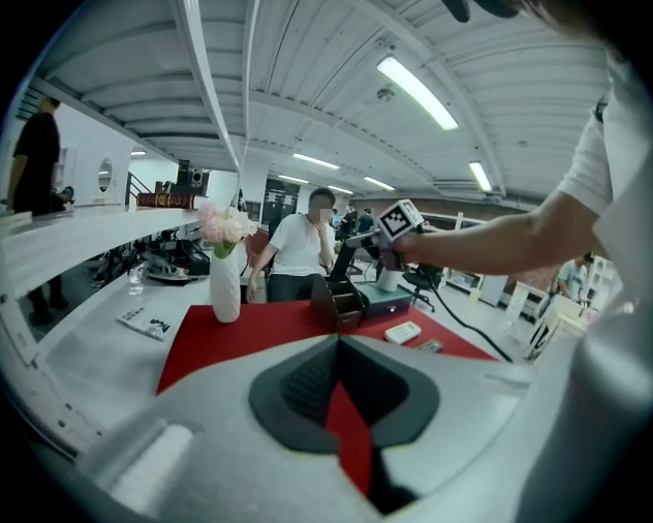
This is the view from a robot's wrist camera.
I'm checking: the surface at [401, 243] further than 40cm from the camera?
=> No.
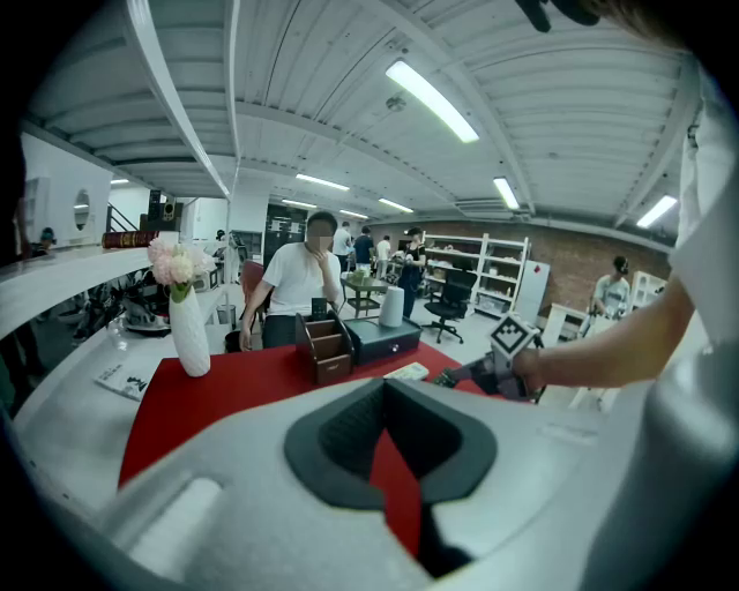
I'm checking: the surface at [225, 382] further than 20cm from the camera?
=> Yes.
